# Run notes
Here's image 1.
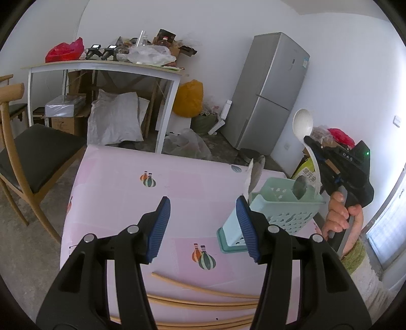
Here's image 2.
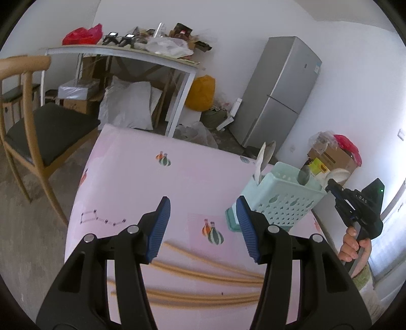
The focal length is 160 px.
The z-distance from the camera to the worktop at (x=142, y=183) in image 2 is 305 millimeters.
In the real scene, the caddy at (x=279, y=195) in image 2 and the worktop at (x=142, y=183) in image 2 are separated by 265 millimeters, point to point.
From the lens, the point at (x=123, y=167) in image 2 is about 318 millimeters away.
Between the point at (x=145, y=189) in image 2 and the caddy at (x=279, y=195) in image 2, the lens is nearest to the caddy at (x=279, y=195) in image 2.
